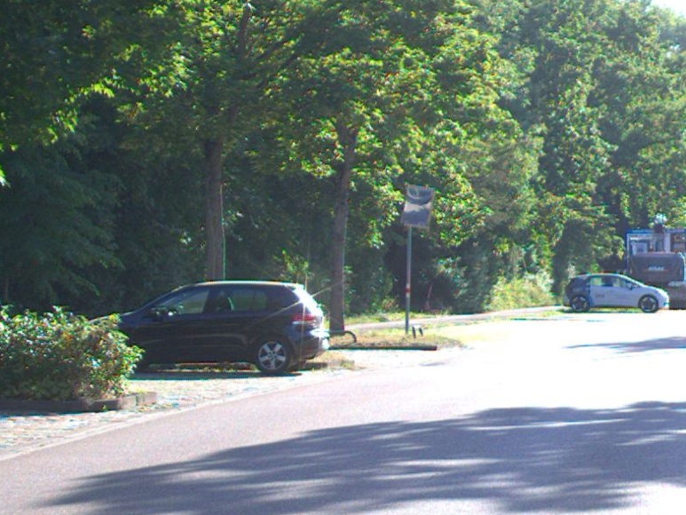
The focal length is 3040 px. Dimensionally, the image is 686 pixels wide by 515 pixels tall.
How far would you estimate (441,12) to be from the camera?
177 ft

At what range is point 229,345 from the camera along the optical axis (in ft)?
161

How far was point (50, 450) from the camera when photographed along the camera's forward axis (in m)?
28.5

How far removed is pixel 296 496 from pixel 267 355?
27700mm

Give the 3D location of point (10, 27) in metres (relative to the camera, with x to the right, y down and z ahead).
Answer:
(-4.05, -2.78, 37.45)

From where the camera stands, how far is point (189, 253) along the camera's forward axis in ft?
248

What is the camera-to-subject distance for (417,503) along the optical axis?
20292mm

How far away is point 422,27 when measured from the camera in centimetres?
5193

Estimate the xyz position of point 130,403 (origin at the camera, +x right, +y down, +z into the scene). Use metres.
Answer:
(-2.45, 1.68, 35.40)

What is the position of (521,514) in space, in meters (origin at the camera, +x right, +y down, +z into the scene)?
(1.14, 1.64, 19.51)

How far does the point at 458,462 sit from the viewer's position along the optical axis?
2503cm

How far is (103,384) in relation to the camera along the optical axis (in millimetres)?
35697

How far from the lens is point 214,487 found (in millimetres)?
22461

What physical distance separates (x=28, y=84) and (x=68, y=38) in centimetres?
119
